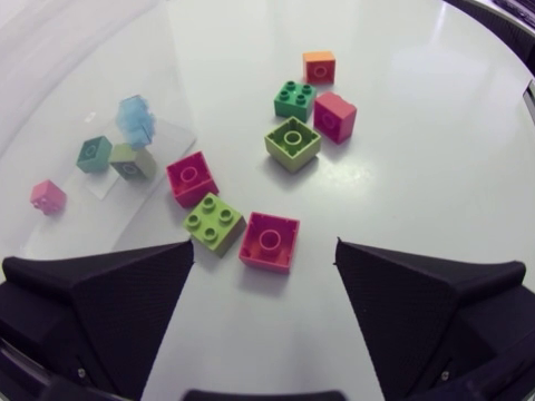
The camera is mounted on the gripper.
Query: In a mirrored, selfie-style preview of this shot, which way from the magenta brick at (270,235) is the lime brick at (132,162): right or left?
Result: Right
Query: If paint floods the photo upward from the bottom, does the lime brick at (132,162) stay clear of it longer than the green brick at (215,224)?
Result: Yes
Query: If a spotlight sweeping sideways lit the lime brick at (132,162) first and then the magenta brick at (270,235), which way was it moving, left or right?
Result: Right
